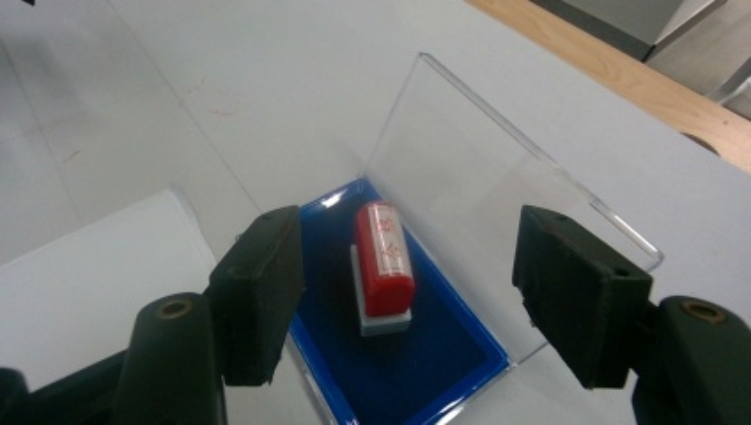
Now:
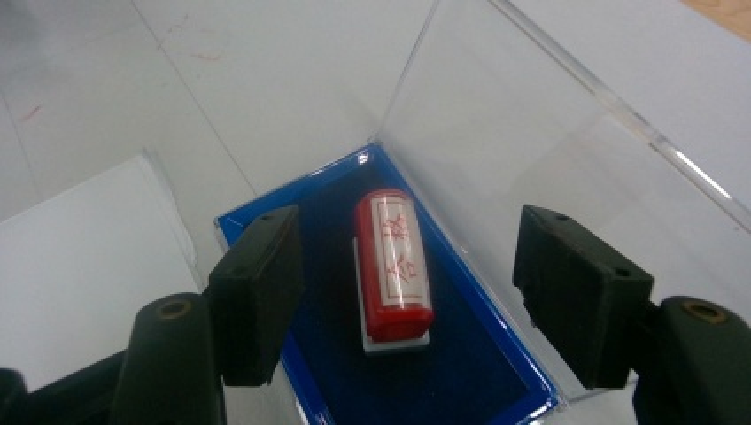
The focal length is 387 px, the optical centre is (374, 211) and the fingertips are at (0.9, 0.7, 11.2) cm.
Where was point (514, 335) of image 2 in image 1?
[474, 316]
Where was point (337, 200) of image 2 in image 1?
[335, 221]
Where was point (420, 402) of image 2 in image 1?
[405, 370]
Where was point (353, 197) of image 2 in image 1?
[348, 215]
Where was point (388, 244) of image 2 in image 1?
[381, 236]
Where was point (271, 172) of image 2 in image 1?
[278, 202]
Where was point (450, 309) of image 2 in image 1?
[425, 299]
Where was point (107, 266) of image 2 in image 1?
[141, 278]
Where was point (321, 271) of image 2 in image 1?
[324, 275]
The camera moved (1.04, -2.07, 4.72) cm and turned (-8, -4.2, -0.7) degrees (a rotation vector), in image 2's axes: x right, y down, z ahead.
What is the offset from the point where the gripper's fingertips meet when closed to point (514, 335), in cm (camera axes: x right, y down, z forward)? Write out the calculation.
In image 1: (474, 316)
Lens distortion: small
With the camera's turn undone = (474, 316) rotated by (8, 4.2, 0.7) degrees = (501, 263)
Disparity in y = 263 - 335 = -72 px
Pixels from centre = 263 - 211 = 52 px
Depth = (focal length * move down - pixels from centre * move ahead) / disparity = (387 * (-2.07) - 52 * 4.72) / (-72) = (-801.09 - 245.44) / (-72) = -1046.53 / (-72) = 14.5 cm
Right of the camera = (x - centre x) * depth / focal length = (514 - 374) * 14.5 / 387 = 5.2 cm
Down from the camera = (y - centre y) * depth / focal length = (335 - 211) * 14.5 / 387 = 4.6 cm
Offset = (right, down, depth) - fingertips = (5.2, 4.6, 14.5) - (0.9, 0.7, 11.2) = (4.3, 3.9, 3.3) cm
Between the fingers? no
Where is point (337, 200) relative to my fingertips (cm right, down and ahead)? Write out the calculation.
In image 1: (335, 221)
Lens distortion: small
With the camera's turn undone = (335, 221) rotated by (8, 4.2, 0.7) degrees = (364, 167)
Disparity in y = 167 - 200 = -33 px
Pixels from centre = 167 - 211 = -44 px
Depth = (focal length * move down - pixels from centre * move ahead) / disparity = (387 * (-2.07) - (-44) * 4.72) / (-33) = (-801.09 - (-207.68)) / (-33) = -593.41 / (-33) = 18.0 cm
Right of the camera = (x - centre x) * depth / focal length = (337 - 374) * 18.0 / 387 = -1.7 cm
Down from the camera = (y - centre y) * depth / focal length = (200 - 211) * 18.0 / 387 = -0.5 cm
Offset = (right, down, depth) - fingertips = (-1.7, -0.5, 18.0) - (0.9, 0.7, 11.2) = (-2.6, -1.2, 6.8) cm
Between the fingers? no
